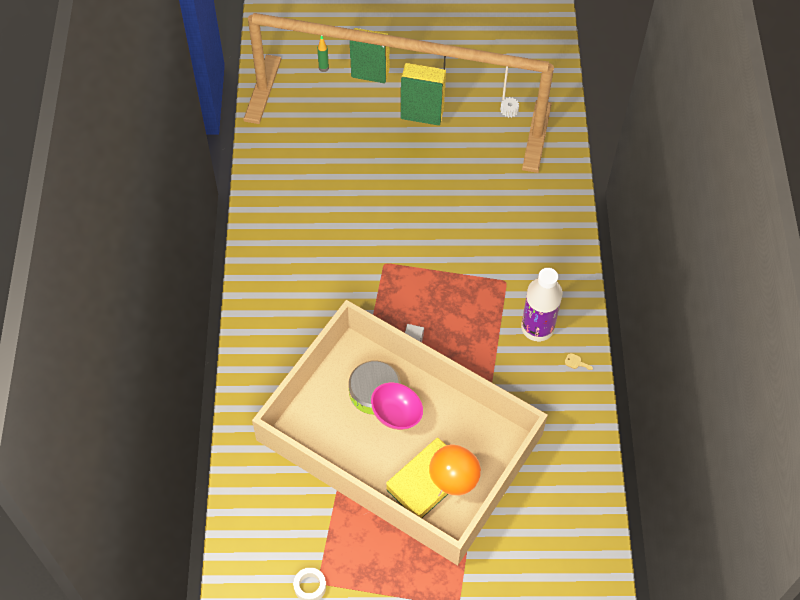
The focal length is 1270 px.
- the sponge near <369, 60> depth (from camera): 2.26 meters
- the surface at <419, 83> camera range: 2.23 meters
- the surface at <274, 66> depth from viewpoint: 2.42 meters
